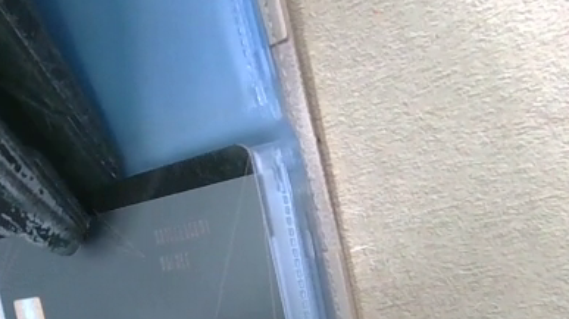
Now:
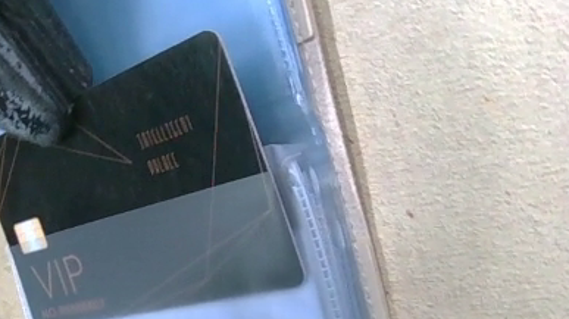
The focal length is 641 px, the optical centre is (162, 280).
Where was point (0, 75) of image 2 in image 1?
moved
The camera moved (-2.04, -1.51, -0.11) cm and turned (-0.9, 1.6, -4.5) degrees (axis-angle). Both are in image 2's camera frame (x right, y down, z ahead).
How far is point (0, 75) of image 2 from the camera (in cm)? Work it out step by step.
In image 1: it moved, so can't triangulate
Depth by eye: about 13.2 cm
